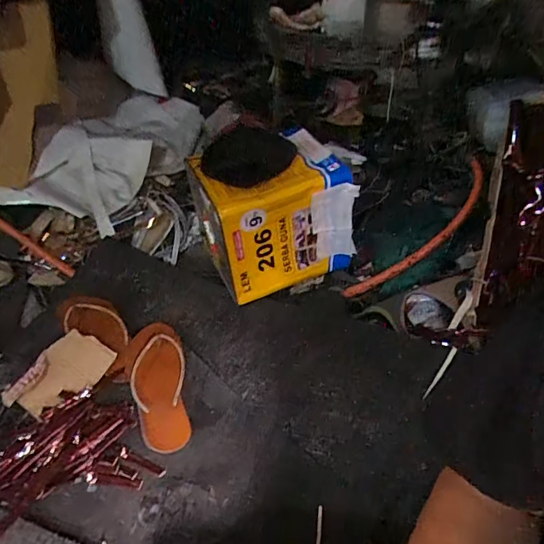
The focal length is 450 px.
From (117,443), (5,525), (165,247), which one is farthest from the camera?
(165,247)

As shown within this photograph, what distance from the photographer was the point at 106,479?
0.638m

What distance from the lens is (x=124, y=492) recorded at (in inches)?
24.62

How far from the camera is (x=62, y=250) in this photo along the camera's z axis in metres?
0.991

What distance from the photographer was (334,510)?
640 mm

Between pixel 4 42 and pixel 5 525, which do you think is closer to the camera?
pixel 5 525

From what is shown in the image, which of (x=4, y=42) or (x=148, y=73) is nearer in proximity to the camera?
(x=4, y=42)

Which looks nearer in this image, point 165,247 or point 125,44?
point 165,247

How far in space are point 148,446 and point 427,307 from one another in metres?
0.534

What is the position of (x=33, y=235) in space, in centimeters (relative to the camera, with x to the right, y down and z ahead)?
(-53.0, -8.1, 99.2)

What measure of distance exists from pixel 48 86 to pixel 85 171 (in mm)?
197

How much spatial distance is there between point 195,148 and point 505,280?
33.17 inches

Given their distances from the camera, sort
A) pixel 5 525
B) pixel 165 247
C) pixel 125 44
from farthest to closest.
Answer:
pixel 125 44 → pixel 165 247 → pixel 5 525

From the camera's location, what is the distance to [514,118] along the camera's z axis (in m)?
1.003

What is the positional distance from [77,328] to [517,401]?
0.745 meters

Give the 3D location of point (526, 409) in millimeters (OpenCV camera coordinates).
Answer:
(390, 211, 684)

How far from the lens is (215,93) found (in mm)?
1203

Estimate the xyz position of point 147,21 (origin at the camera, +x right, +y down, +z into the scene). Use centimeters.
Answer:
(-31.0, -62.3, 111.4)

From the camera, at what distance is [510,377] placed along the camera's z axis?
0.724 m

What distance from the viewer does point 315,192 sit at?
0.791 metres

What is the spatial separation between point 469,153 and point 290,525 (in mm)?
864

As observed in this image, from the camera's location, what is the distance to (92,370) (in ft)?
2.485

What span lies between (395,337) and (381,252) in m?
0.225
